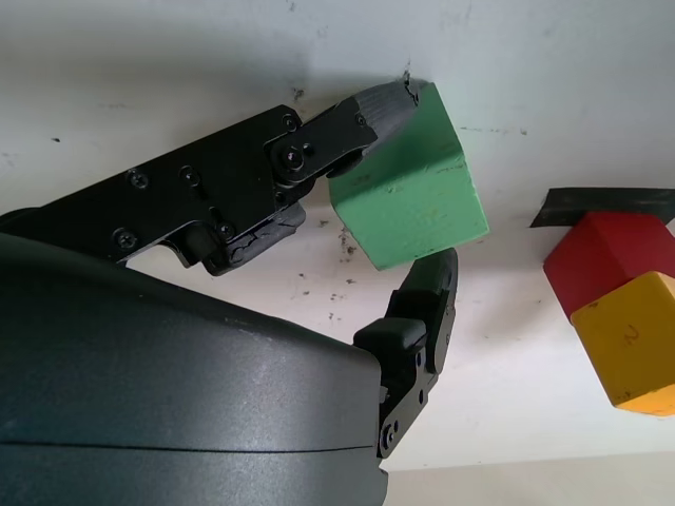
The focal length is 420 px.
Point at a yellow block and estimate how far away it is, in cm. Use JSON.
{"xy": [627, 327], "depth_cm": 19.4}
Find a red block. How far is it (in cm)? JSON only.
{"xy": [610, 248], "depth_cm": 20.8}
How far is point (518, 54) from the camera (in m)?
0.153
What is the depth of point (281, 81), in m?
0.161
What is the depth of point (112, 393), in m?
0.052
